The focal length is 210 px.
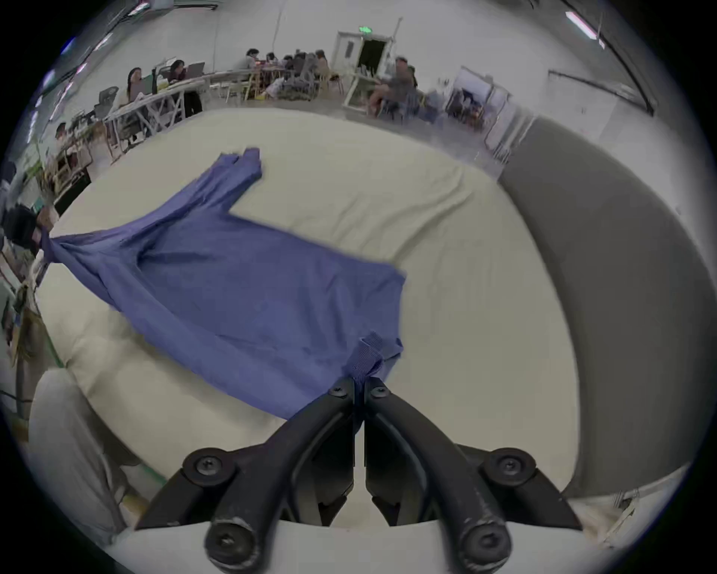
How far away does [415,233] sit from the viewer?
0.448 meters

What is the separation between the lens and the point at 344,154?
0.625 meters

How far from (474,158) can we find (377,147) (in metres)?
3.895

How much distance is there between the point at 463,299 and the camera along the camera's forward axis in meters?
0.373

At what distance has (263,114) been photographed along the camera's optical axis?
2.706 feet

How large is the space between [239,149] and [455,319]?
0.787 metres

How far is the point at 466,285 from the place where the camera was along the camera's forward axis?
1.299ft

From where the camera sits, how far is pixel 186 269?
0.901 ft

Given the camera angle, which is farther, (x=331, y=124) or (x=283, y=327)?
(x=331, y=124)

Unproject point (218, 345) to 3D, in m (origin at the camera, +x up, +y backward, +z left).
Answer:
(-0.058, -0.177, 0.140)

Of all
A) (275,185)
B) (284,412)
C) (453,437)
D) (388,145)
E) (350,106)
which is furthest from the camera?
(350,106)

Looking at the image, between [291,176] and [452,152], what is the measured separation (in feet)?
11.988

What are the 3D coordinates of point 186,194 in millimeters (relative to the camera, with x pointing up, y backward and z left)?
(215, -358, 402)

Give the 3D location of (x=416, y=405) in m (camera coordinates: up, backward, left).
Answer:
(-0.160, -0.252, -0.078)

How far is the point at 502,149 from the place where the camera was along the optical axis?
13.347 ft

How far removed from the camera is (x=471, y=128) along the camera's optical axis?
5193mm

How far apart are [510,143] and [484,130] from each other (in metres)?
1.434

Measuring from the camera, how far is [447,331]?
327mm

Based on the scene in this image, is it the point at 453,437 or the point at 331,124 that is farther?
the point at 331,124

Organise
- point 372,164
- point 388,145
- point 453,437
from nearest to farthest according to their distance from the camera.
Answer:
point 453,437 < point 372,164 < point 388,145

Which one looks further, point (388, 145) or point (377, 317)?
point (388, 145)

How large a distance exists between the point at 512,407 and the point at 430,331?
0.214 meters

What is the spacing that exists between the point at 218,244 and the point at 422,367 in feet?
1.269
